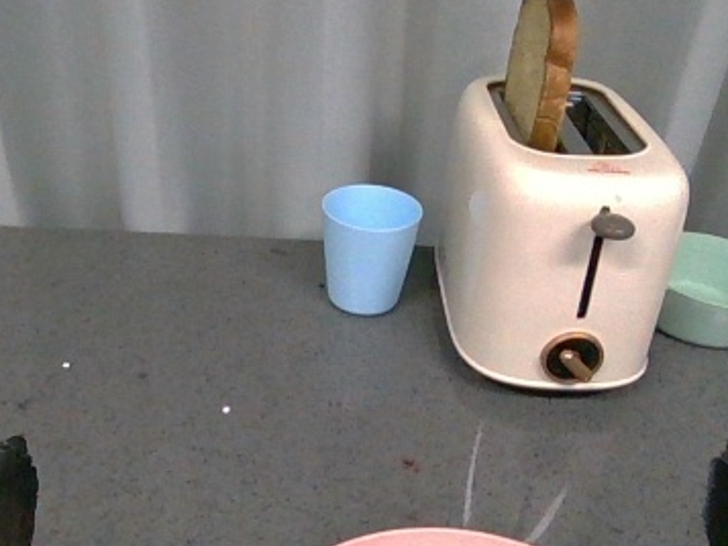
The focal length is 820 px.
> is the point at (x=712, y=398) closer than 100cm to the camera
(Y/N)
Y
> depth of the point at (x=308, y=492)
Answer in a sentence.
Measured from the camera, the point at (x=308, y=492) is 47.8cm away.
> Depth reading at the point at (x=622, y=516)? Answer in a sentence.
From the viewpoint of this photo, the point at (x=622, y=516) is 48.3cm away.
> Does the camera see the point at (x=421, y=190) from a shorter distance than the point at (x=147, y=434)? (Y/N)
N
